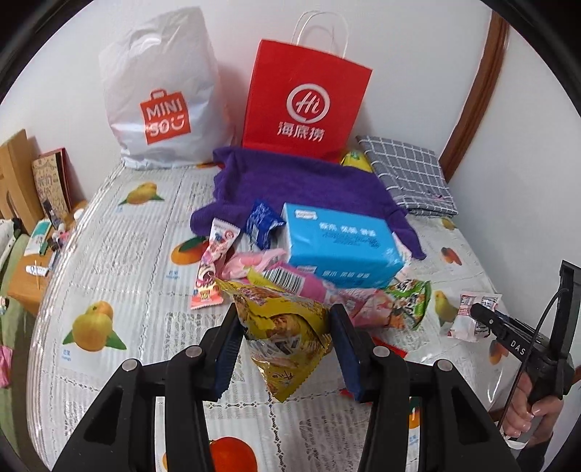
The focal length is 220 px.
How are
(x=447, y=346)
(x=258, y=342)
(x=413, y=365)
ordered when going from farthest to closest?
(x=447, y=346) > (x=258, y=342) > (x=413, y=365)

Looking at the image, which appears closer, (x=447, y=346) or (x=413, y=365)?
(x=413, y=365)

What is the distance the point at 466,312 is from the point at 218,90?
1.721 feet

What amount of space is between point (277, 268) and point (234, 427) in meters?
0.15

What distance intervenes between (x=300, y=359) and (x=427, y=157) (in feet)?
2.40

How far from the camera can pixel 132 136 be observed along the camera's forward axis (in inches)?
11.90

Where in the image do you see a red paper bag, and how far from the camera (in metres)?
(305, 101), 0.356 metres

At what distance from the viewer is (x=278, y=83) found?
1.058ft

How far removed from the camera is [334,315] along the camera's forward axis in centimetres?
10.1

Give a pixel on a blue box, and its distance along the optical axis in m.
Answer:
(341, 243), 0.248 m

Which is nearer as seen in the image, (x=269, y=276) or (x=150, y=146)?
(x=269, y=276)

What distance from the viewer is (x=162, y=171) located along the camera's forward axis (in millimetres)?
371

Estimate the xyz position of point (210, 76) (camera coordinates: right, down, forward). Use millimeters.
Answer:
(-128, -294, 269)

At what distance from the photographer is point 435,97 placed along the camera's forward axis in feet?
1.47

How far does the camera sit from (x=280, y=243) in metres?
0.27

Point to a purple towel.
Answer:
(300, 184)

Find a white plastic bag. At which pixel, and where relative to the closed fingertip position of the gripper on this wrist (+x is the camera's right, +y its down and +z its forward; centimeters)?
(163, 98), offset (-21.0, -29.8, 13.9)

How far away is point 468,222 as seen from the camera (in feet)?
1.89

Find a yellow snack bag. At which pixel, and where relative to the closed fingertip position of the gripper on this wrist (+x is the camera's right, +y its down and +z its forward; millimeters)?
(282, 334), offset (-2, 2, -36)

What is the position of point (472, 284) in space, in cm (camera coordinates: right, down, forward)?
(40.3, 6.9, 35.8)

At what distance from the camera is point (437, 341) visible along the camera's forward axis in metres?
0.25

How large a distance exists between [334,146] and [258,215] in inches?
11.44
